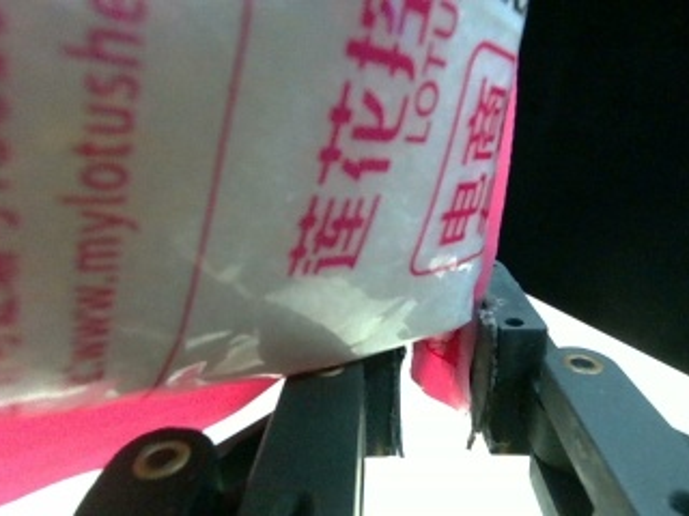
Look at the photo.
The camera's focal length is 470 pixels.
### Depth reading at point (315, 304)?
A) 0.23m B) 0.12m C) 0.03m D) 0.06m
D

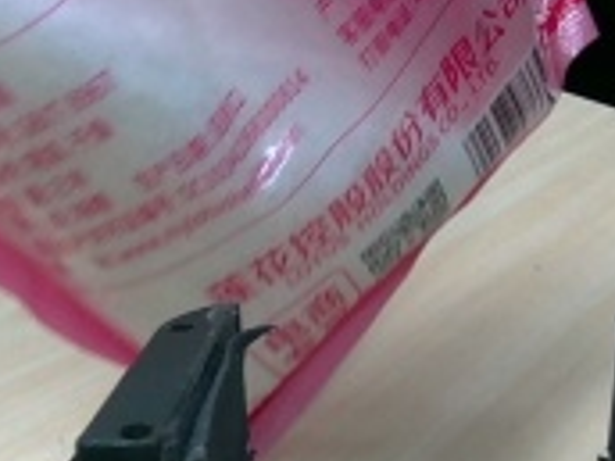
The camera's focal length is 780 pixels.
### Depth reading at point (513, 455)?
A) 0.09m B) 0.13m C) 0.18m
C

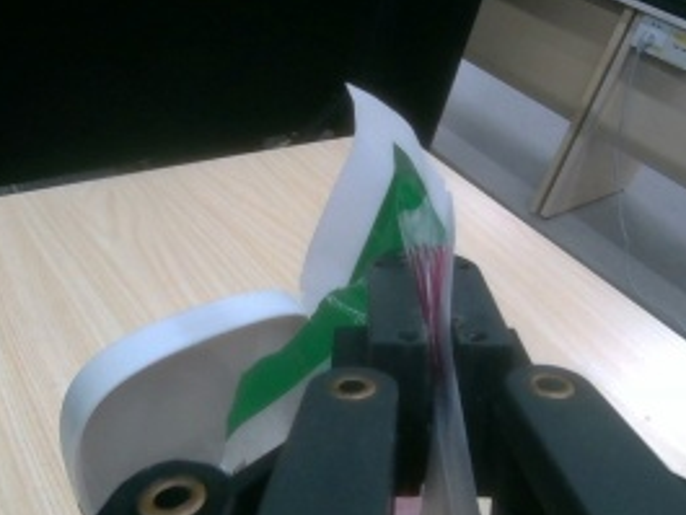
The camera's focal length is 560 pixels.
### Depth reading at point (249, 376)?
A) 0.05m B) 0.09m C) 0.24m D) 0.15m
D

